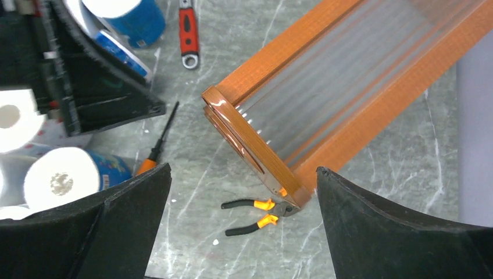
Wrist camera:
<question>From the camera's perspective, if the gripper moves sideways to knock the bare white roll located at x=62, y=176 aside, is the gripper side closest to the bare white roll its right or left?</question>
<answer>left</answer>
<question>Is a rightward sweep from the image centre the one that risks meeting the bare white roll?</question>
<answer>no</answer>
